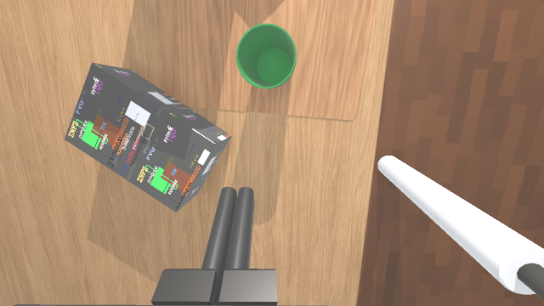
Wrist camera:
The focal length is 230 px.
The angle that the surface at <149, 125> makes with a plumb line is 90 degrees.
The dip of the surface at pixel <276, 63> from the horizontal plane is 0 degrees.
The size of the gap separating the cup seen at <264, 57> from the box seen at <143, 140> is 104 mm.
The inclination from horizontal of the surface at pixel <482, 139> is 0 degrees.
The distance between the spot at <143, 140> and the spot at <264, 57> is 240 mm.
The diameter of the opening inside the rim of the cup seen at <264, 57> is 77 mm.
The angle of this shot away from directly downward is 15 degrees.
